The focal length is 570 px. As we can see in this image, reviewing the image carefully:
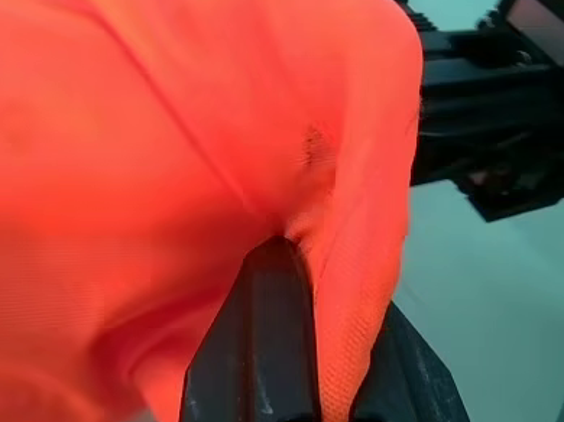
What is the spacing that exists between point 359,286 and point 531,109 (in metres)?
0.075

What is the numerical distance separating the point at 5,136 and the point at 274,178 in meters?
0.049

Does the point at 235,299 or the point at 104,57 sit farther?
the point at 104,57

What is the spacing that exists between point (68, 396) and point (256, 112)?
0.062 meters

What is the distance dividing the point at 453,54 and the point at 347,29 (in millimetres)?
63

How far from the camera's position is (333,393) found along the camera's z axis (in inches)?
2.46

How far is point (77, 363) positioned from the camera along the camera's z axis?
0.097m

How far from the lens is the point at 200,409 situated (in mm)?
60

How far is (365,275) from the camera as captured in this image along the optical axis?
0.066m

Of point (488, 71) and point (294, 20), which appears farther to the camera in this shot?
point (488, 71)

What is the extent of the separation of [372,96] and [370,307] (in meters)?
0.026

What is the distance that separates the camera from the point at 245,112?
0.090m

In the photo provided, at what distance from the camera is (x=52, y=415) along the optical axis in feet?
0.337

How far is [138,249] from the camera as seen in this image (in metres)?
0.093

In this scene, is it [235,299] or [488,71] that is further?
[488,71]

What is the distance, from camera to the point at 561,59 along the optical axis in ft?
0.396

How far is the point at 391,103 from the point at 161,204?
0.042 m

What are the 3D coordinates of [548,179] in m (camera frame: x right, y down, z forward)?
(0.063, -0.007, 0.140)

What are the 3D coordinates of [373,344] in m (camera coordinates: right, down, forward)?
(0.011, 0.016, 0.067)

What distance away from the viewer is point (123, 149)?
9.7 cm

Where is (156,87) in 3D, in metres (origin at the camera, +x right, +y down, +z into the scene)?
(-0.022, -0.021, 0.097)
